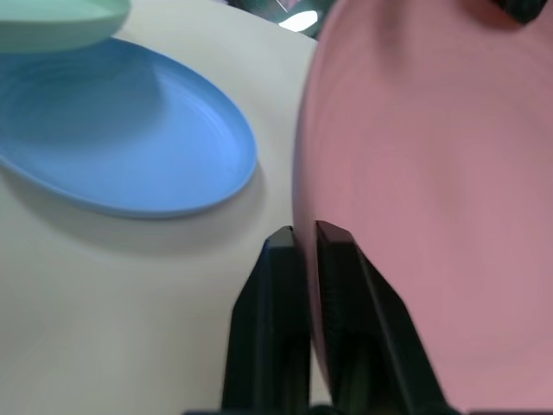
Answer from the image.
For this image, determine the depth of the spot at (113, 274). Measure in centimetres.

around 17.7 centimetres

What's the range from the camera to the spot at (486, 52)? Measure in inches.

around 5.9 inches

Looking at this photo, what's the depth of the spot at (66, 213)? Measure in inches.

around 7.3 inches

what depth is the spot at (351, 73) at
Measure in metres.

around 0.119 metres

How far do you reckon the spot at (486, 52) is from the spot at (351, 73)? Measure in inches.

around 3.0 inches

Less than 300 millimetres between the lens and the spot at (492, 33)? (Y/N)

Y

